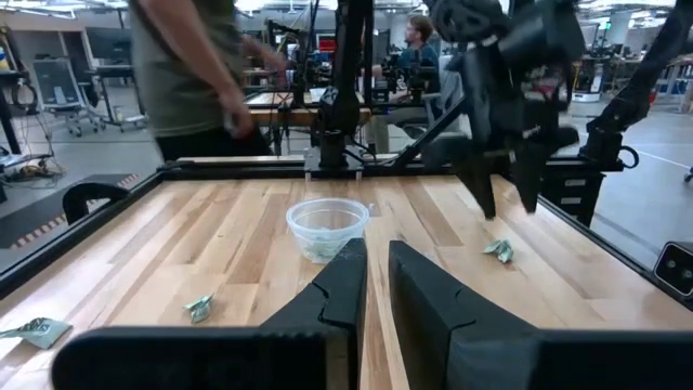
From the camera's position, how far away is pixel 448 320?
0.203 ft

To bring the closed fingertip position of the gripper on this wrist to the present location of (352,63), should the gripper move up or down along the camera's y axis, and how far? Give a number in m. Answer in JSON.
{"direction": "up", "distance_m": 0.271}

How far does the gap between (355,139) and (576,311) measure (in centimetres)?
52.0

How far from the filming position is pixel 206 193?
0.687 meters

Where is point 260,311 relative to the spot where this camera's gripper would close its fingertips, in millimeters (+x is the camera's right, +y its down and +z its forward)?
(-103, 99, 256)

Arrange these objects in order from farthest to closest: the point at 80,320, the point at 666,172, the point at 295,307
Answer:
the point at 666,172
the point at 80,320
the point at 295,307

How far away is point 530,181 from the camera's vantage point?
17.33 inches

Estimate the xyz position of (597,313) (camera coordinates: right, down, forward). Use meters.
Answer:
(0.253, 0.118, 0.355)

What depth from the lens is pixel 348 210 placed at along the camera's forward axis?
1.625 feet

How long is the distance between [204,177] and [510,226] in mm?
613

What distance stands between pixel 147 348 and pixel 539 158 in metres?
0.471

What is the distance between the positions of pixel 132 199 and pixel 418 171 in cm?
56.6

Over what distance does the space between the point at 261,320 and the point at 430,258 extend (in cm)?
22.5

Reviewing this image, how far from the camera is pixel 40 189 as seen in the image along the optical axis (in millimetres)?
2887

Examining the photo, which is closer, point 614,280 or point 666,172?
point 614,280

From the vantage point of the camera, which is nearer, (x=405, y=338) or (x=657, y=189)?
(x=405, y=338)

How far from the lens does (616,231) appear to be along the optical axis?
2078 millimetres

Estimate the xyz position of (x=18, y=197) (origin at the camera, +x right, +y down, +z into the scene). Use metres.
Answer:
(-2.591, -0.006, 2.720)

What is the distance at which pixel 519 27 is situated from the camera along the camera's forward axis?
14.82 inches

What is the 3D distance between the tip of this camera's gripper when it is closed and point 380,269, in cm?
33.4

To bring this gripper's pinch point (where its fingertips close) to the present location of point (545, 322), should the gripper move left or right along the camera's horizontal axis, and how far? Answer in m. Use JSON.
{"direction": "right", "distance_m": 0.184}

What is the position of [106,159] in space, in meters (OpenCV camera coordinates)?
(-2.380, -0.379, 3.404)

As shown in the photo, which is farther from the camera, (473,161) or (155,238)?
(155,238)

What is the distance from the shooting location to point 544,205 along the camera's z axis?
0.611m

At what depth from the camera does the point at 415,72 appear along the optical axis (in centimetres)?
214.4

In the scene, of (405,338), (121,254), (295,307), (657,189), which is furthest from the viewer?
(657,189)

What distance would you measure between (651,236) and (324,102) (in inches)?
89.35
